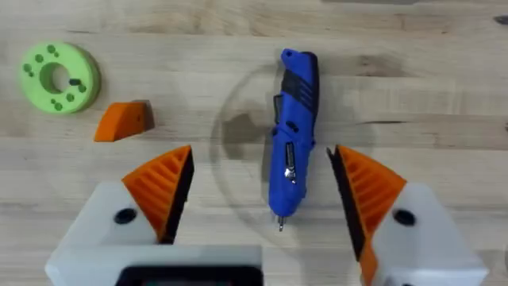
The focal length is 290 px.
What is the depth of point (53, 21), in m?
0.365
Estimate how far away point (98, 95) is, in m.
0.377
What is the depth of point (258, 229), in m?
0.402
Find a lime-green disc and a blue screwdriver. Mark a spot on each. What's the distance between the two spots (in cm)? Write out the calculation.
Lime-green disc: at (59, 77), depth ≈ 37.2 cm
Blue screwdriver: at (290, 136), depth ≈ 34.3 cm
Gap across the image ≈ 30.2 cm
Depth gap = 37.2 − 34.3 = 2.9 cm
Total distance = √(gap across the image² + depth gap²) = √(30.2² + 2.9²) = 30.3 cm
